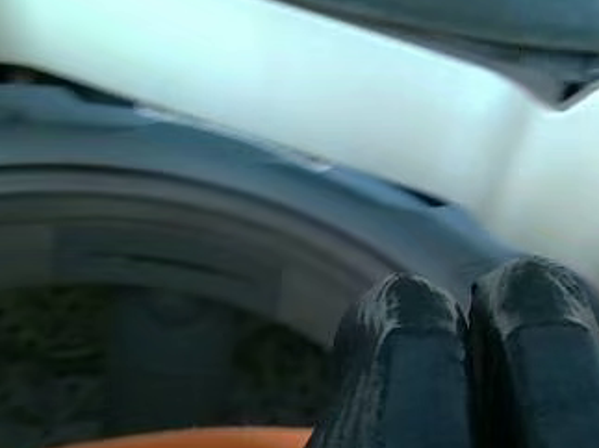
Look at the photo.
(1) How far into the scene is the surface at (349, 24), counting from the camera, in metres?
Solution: About 0.332 metres.
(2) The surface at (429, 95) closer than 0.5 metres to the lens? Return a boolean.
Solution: True
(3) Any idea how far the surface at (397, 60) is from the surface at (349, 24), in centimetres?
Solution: About 2.6 centimetres.
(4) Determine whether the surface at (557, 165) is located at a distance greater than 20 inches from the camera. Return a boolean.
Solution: False
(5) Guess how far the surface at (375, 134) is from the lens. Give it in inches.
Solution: About 14.2 inches.
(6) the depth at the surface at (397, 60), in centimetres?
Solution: About 33.1 centimetres.
